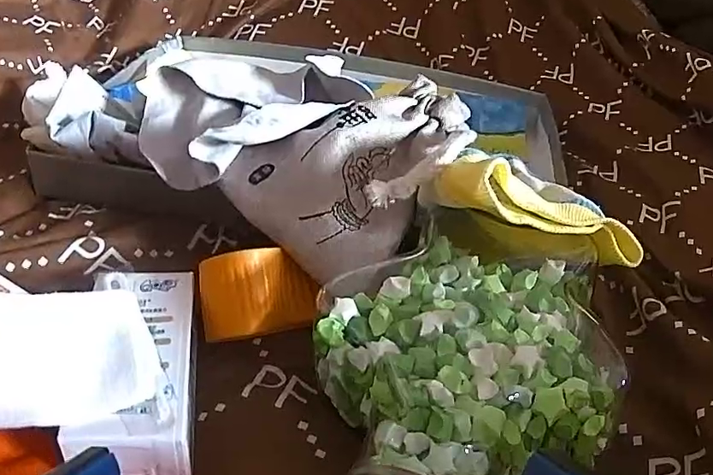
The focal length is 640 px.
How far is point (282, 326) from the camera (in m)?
0.309
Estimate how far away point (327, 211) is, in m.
0.305
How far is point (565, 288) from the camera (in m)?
0.279
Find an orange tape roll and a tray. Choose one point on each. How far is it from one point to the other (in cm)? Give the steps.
Orange tape roll: pixel (250, 289), depth ≈ 29.6 cm
Tray: pixel (92, 178), depth ≈ 37.5 cm
Offset across the image ≈ 13.2 cm
Depth offset = 37.5 - 29.6 = 7.9 cm
Total distance = sqrt(offset across the image^2 + depth offset^2) = sqrt(13.2^2 + 7.9^2) = 15.4 cm
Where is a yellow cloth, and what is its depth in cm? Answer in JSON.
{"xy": [536, 208], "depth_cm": 26.9}
